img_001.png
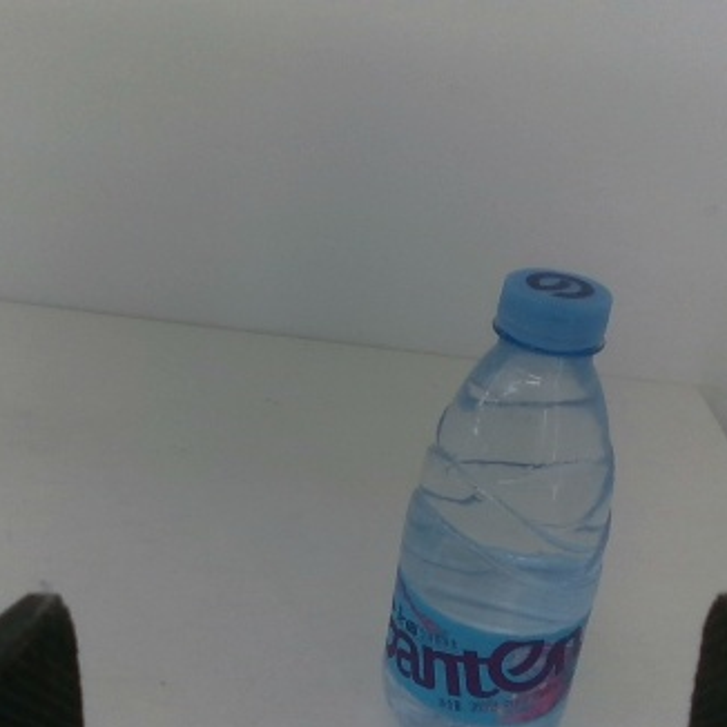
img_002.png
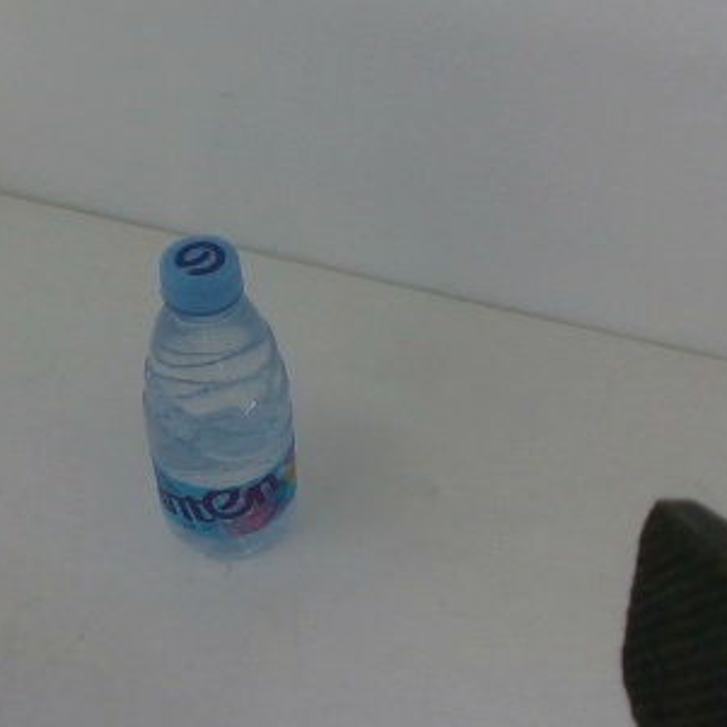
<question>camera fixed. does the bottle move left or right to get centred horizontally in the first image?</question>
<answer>Left.</answer>
